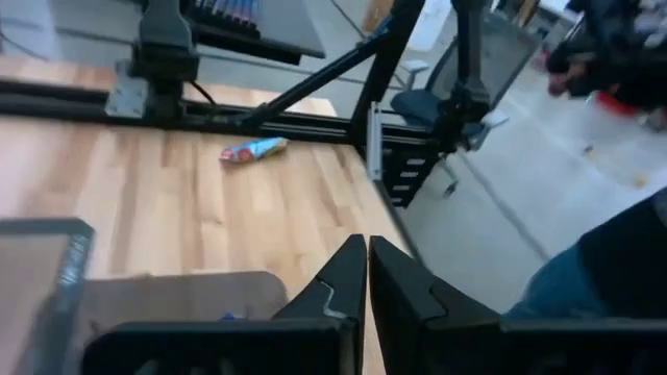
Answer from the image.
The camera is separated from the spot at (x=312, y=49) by 860 mm.
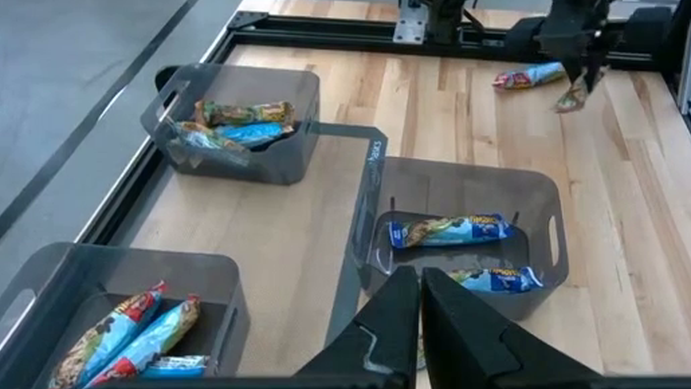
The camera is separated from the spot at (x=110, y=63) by 2296 mm.
